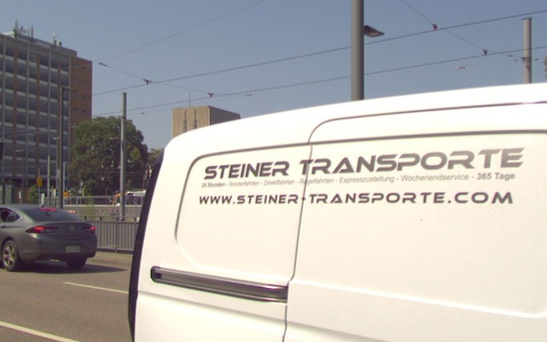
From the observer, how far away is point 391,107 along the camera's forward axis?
2.08 metres

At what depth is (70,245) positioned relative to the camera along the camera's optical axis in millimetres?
12019

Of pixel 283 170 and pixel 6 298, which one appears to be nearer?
pixel 283 170

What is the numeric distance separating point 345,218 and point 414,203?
0.71 feet

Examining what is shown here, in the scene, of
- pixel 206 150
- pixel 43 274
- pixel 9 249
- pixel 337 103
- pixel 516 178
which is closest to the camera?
pixel 516 178

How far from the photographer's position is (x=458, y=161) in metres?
1.85

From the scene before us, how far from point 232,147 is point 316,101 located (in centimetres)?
38

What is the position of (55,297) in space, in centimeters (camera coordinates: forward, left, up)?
(970, 343, -192)

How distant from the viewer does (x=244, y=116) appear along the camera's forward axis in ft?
8.62

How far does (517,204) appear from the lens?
169cm

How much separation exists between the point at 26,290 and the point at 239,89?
9085mm

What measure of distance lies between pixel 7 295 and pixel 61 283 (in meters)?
1.99

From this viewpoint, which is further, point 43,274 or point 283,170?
point 43,274

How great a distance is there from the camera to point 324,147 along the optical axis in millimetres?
2198

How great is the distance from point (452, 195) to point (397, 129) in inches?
12.0

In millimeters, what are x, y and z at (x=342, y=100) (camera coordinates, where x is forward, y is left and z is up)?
(2256, -240, 238)

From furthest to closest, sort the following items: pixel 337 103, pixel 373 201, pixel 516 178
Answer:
1. pixel 337 103
2. pixel 373 201
3. pixel 516 178

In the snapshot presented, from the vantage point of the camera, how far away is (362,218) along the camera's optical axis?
207 centimetres

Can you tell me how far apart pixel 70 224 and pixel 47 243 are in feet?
1.98

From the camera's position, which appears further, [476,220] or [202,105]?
[202,105]

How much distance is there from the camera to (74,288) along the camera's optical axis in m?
10.7

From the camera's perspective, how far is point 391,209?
6.15ft

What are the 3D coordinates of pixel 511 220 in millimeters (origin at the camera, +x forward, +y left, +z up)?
(1657, -600, -122)
